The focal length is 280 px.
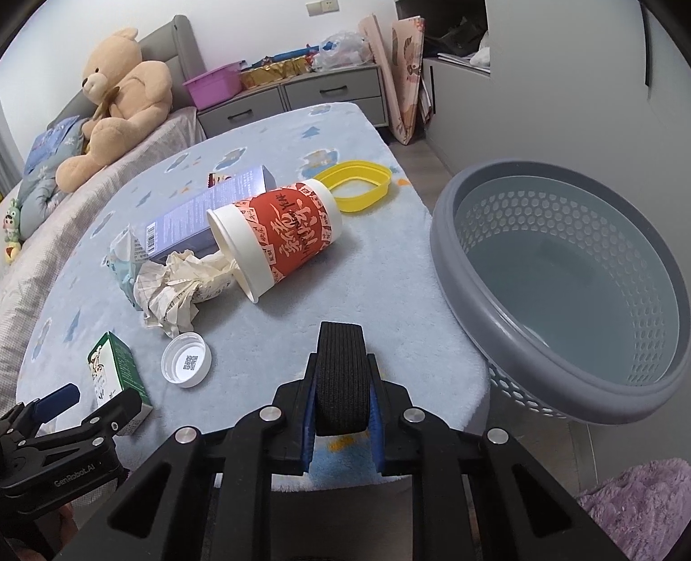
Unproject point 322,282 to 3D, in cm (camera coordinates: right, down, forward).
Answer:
(-1.6, 0.2, 19.7)

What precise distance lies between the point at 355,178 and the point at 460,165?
2.881ft

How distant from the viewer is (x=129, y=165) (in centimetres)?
67.1

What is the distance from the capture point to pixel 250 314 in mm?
189

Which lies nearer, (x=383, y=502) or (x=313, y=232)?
(x=313, y=232)

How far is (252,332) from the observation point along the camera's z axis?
0.179 m

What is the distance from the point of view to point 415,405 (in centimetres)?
13.1

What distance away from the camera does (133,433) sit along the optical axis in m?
0.135

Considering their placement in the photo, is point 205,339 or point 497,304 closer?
point 497,304

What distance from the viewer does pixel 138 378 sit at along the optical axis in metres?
0.160

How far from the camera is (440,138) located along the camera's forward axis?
3.603ft

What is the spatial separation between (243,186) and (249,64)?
1.567 metres

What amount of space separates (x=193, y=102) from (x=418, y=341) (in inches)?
60.48

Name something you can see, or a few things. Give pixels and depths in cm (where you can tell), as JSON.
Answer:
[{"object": "red cup", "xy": [288, 234], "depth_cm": 16.9}, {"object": "yellow lid", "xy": [355, 185], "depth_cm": 27.5}, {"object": "black band", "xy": [342, 369]}, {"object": "carton", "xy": [116, 374], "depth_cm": 13.5}, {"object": "basket", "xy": [567, 288], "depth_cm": 28.3}]

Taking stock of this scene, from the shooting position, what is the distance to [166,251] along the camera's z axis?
229 millimetres

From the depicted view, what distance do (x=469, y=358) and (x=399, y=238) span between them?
0.353ft

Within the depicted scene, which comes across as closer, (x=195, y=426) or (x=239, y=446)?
(x=239, y=446)

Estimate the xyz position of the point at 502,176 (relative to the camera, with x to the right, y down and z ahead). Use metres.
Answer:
(0.159, -0.107, 0.235)
